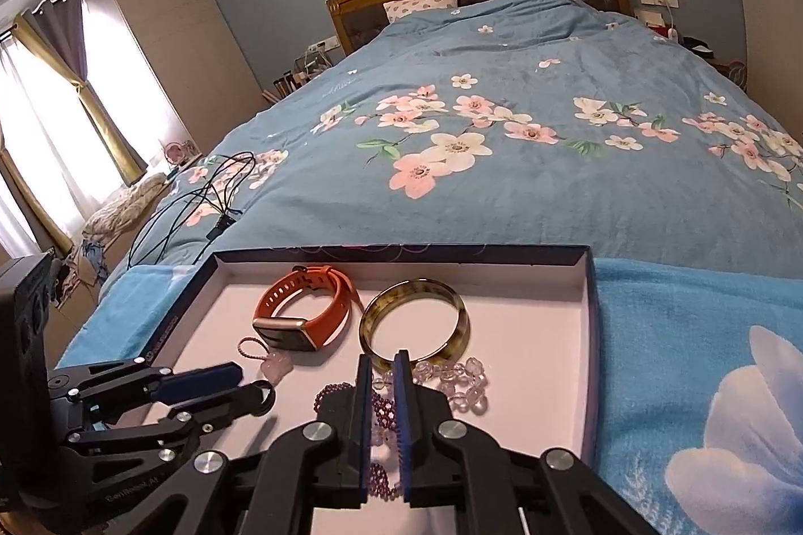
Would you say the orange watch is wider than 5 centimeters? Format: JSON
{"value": true}
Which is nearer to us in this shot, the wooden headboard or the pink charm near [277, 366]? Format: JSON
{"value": "pink charm"}
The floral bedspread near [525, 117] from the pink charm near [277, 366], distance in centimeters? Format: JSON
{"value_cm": 55}
